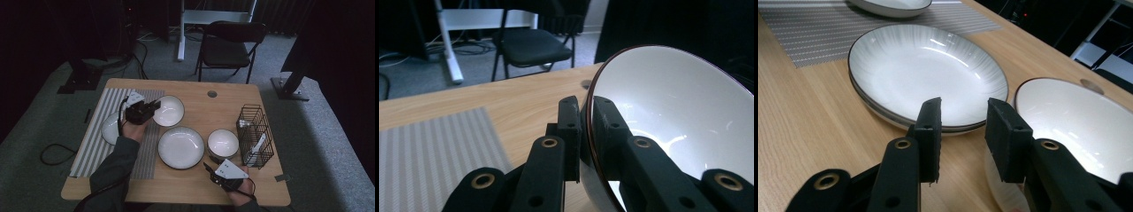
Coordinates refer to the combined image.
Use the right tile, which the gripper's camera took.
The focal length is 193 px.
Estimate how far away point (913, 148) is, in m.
0.067
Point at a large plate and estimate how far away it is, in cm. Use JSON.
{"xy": [929, 73], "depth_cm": 25.5}
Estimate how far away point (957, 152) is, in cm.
19.3
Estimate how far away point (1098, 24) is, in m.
1.400
